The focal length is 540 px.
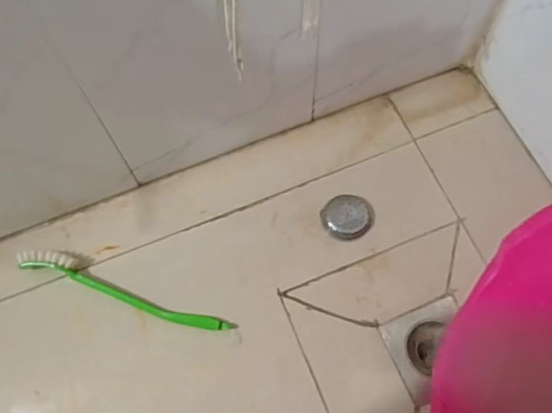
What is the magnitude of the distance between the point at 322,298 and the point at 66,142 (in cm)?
42.5

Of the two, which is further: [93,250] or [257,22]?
[93,250]

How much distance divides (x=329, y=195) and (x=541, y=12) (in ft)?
1.28

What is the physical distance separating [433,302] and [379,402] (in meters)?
0.17

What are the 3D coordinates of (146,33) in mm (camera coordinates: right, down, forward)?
(-145, -194, 609)

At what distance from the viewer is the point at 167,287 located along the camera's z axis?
817mm

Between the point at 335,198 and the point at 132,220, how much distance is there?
0.33 meters

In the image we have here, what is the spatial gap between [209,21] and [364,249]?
41.5cm

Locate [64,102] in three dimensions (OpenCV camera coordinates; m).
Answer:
(-0.254, -0.125, 0.647)

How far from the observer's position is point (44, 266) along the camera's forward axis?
32.14 inches

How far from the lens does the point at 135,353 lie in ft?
2.55

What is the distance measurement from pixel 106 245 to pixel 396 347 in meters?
0.47

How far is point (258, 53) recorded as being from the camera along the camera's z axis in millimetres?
703

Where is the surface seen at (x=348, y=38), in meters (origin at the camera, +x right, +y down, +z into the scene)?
(0.098, -0.228, 0.747)

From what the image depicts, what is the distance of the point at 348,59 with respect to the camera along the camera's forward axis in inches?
31.49

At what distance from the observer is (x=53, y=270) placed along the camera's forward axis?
2.739 ft

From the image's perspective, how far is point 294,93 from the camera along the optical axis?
82.2 cm

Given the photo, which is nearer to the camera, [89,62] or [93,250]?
[89,62]

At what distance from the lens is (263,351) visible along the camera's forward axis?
0.78m

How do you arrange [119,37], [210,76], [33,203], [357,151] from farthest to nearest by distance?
1. [357,151]
2. [33,203]
3. [210,76]
4. [119,37]

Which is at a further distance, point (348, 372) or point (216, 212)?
point (216, 212)

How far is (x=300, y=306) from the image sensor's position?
811 millimetres

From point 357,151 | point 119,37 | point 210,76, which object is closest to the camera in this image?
point 119,37
